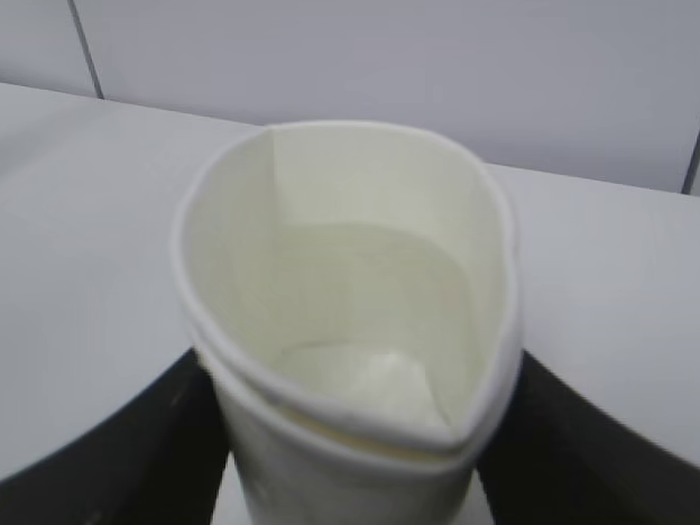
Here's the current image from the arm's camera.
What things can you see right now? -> I can see a whitish, open-topped cup-like container, dark gripper fingers on both sides of it, a pale flat surface and a grey background with thin dark lines.
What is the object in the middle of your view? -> It is an off-white, open-topped container that looks like a cup.
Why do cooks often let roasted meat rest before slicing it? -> Resting helps the meat keep more of its juices when it is cut.
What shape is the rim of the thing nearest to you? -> It is a rounded loop, roughly oval, with a slightly pinched part at the bottom.
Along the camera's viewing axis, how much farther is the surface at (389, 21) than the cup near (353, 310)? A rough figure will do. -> 126 mm.
